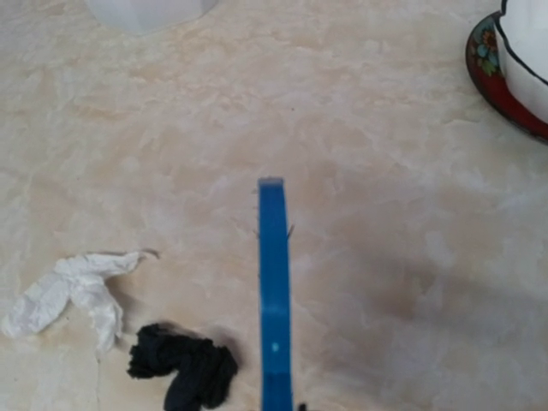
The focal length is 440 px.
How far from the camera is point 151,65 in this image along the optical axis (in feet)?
1.25

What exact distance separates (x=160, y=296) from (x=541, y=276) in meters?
0.24

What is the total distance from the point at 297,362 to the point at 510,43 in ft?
0.89

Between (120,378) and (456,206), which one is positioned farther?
(456,206)

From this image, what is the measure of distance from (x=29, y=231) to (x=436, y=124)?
31.5 centimetres

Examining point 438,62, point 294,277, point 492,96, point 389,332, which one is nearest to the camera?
point 389,332

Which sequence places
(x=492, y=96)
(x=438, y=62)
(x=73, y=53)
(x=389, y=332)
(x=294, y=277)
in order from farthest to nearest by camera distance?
(x=73, y=53) > (x=438, y=62) > (x=492, y=96) > (x=294, y=277) > (x=389, y=332)

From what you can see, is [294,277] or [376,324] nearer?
[376,324]

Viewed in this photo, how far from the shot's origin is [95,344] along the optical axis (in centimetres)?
25.9

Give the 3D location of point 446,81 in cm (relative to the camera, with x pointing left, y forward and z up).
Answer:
(-13.8, 32.0, 9.7)

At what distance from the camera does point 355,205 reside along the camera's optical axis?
0.28 metres

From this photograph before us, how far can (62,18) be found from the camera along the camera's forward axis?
0.45m

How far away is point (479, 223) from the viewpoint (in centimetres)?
26.0

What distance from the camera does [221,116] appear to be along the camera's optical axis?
335mm

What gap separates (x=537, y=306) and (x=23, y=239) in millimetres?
356

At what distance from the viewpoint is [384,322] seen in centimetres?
24.1

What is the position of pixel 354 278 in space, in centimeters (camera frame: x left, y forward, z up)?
(-5.0, 25.6, -4.3)

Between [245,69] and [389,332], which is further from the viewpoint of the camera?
[245,69]

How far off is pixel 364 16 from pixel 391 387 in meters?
0.31

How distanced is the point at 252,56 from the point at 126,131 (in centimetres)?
12.4

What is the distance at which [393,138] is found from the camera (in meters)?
0.30

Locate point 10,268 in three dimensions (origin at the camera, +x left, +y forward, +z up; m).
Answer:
(0.194, 0.297, -0.047)

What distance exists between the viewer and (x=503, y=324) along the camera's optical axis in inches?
8.98
